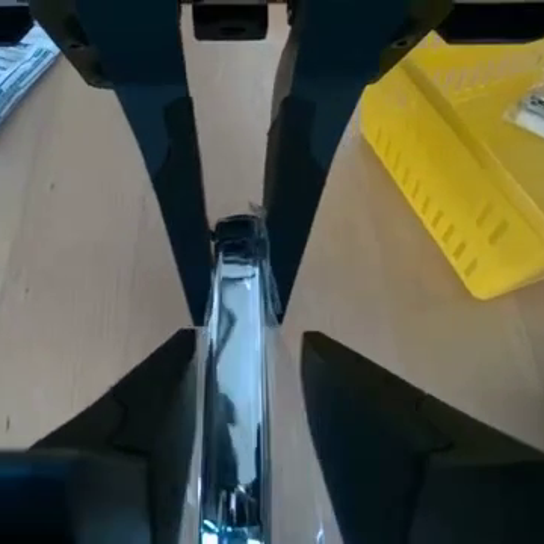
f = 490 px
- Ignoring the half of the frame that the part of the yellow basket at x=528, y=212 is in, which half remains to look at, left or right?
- left
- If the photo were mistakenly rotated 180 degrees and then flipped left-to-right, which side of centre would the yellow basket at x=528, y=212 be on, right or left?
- right
